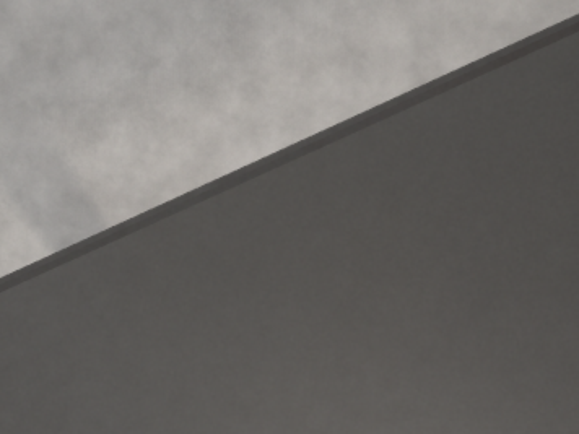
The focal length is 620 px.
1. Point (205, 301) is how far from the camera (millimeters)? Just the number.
175
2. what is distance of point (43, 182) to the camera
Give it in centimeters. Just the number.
96.8
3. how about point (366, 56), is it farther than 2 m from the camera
no
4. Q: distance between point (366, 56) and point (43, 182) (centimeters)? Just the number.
53.7
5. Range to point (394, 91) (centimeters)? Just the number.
95.5
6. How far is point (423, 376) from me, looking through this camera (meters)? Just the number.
0.181
